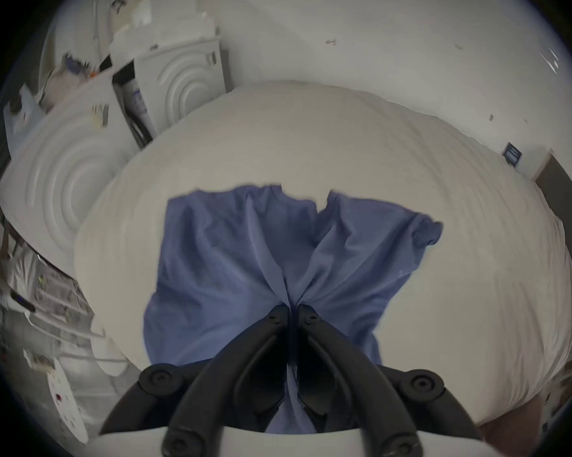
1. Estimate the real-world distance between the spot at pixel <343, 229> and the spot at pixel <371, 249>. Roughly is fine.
About 43 mm.
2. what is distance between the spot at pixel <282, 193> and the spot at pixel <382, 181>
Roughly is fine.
About 187 mm.
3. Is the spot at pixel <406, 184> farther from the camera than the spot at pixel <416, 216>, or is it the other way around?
The spot at pixel <406, 184>.
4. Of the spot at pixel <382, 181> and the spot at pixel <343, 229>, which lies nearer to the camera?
The spot at pixel <343, 229>.
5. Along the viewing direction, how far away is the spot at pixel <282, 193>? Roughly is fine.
About 281 mm.
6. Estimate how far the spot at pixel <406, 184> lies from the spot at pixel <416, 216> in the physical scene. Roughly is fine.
About 109 mm.
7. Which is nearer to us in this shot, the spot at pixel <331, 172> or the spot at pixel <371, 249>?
The spot at pixel <371, 249>.
